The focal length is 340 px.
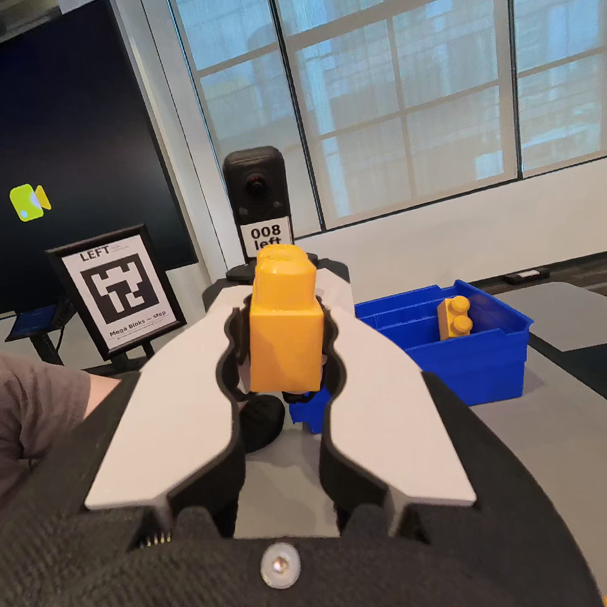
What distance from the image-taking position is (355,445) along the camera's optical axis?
7.2cm

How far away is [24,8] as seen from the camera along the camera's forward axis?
242.2 centimetres

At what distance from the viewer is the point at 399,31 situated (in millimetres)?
2594

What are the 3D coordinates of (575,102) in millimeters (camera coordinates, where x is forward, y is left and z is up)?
(2675, -1933, 1423)

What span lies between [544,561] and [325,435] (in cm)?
4.1

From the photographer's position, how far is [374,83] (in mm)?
2684

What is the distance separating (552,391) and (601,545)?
0.203 m

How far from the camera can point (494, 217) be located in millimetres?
2832

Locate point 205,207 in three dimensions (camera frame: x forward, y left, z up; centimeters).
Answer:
(280.6, 81.6, 76.4)

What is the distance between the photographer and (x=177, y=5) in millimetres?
2574

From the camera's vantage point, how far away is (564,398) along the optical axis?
0.404 metres

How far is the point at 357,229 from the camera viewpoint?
289.1 centimetres

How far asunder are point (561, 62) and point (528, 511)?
352.5 centimetres

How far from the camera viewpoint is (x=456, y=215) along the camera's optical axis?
283.9 centimetres

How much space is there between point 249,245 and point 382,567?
0.256 m

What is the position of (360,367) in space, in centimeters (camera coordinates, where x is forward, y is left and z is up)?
(9.5, -1.5, -1.9)

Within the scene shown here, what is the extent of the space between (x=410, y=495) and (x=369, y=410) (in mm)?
22
